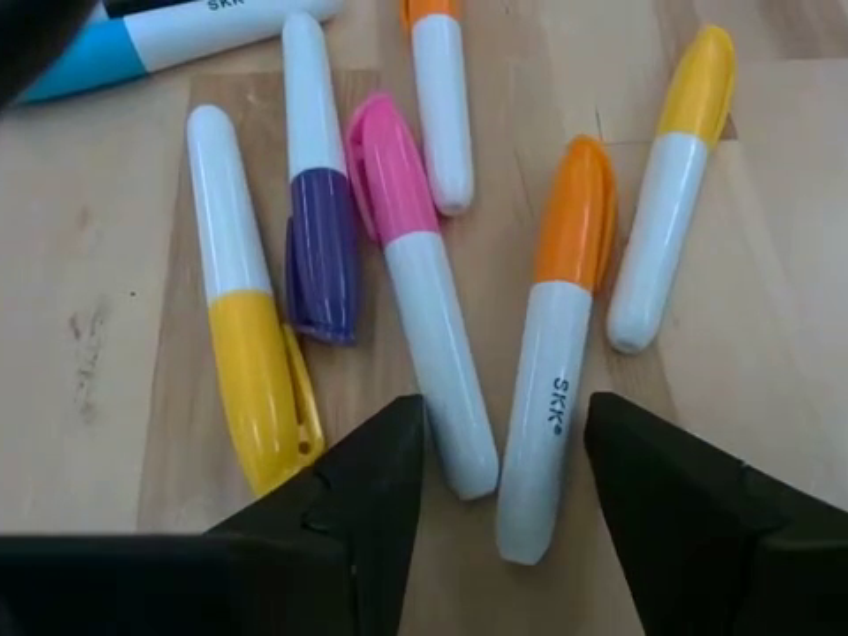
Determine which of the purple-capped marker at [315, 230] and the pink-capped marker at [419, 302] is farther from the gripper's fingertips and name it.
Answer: purple-capped marker
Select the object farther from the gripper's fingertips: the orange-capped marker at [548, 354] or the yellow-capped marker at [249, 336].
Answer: yellow-capped marker
